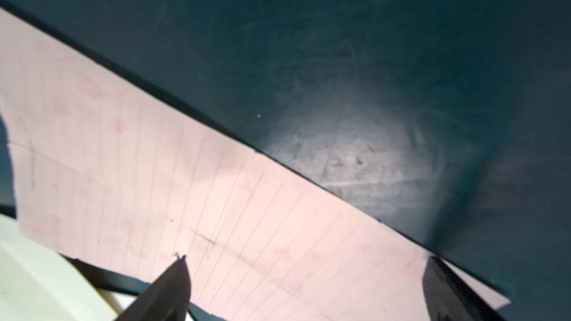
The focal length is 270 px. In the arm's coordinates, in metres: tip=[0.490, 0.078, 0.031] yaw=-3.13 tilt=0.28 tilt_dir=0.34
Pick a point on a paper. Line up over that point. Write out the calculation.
Paper: pixel (136, 188)
Going straight down, the gripper lands at: (314, 234)
Offset right in the picture ≈ -0.087 m
Offset up in the picture ≈ 0.001 m
Picture right, in the arm's axes = (cos(yaw), sin(yaw)) = (cos(-3.13), sin(-3.13)) = (-1.000, -0.012)
Picture up, in the arm's axes = (-sin(yaw), cos(yaw)) = (0.012, -1.000)
Move = offset right * picture right + offset up * picture up = -0.087 * (-1.000, -0.012) + 0.001 * (0.012, -1.000) = (0.087, 0.000) m
New position = tip + move = (0.490, 0.078) + (0.087, 0.000) = (0.577, 0.078) m
Length of the move = sqrt(0.087^2 + 0.000^2) = 0.087 m
Lined up to begin with (within 0.02 m)? 0.087 >= 0.02, so no
